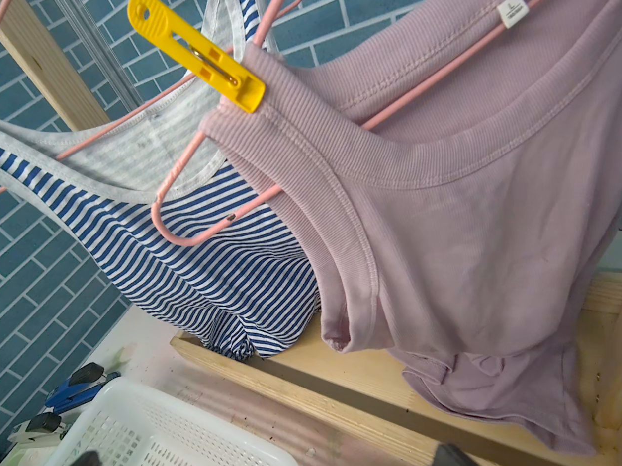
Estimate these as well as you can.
Input: Guess how far point (253, 265) is from the lens. In cm, please.
Output: 40.1 cm
Input: Range to point (420, 428) in cm?
Output: 37.5 cm
Input: How far do you reckon point (340, 88) is from point (420, 428) in cm?
Output: 34.8 cm
Input: Judge whether point (246, 336) lies more than 100 cm away from the camera.
Output: no
Input: which one is more distant point (298, 42) or point (340, 88)
Output: point (298, 42)
Input: whats closer to the camera point (449, 236) or point (109, 51)
Output: point (449, 236)
